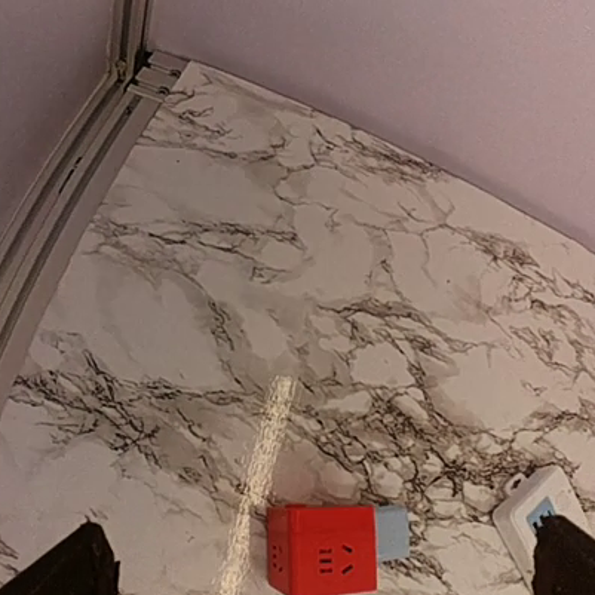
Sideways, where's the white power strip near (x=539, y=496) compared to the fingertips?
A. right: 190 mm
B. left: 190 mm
A.
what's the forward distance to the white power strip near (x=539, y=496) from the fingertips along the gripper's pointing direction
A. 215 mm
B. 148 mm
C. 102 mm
A.
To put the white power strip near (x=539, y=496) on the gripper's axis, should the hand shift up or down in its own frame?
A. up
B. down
B.
